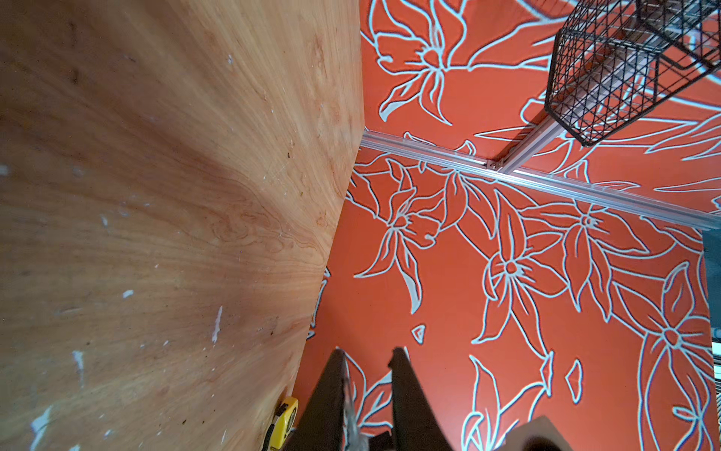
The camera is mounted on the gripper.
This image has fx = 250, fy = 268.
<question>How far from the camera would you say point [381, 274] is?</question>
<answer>around 65.3 cm</answer>
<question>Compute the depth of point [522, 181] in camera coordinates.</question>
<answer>around 69.0 cm</answer>
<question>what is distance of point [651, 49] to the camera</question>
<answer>around 31.4 cm</answer>
